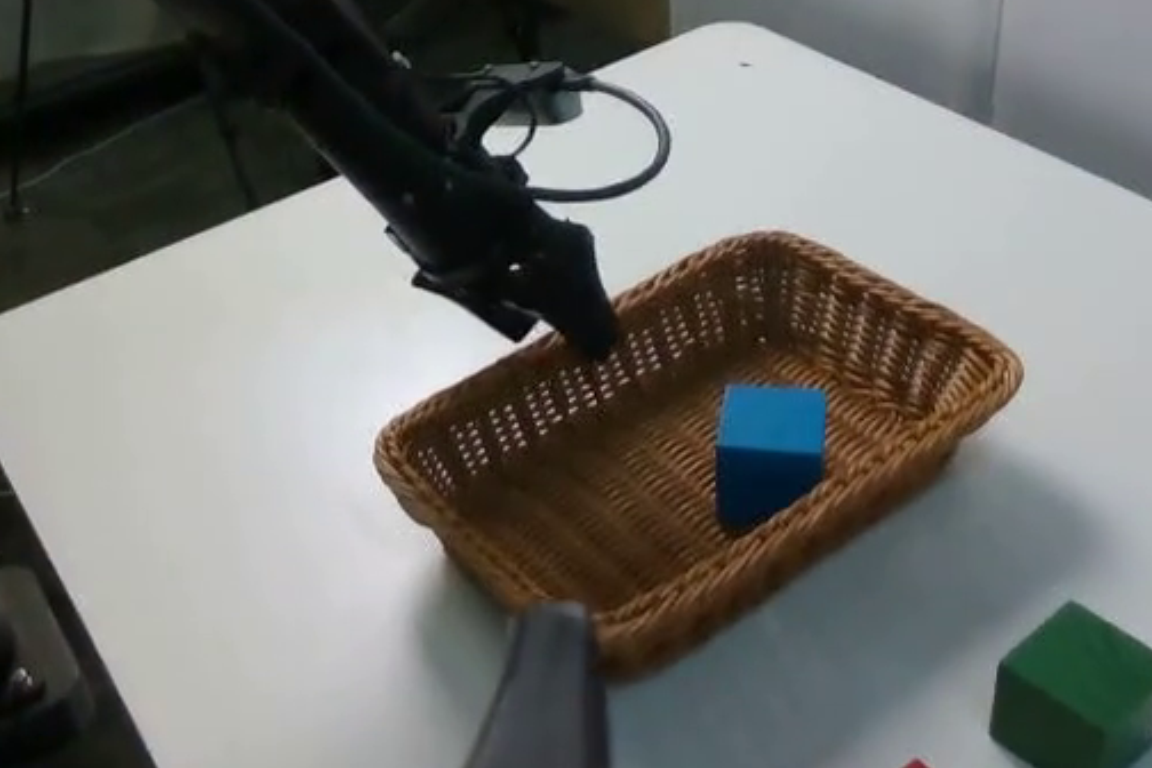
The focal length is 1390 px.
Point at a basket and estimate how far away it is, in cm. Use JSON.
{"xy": [558, 469], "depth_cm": 76.5}
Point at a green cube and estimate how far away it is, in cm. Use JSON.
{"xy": [1082, 693], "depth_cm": 56.4}
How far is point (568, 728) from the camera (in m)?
0.09
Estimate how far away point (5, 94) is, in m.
2.96
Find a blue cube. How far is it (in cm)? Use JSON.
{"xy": [771, 426], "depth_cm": 69.0}
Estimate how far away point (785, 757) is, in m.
0.61
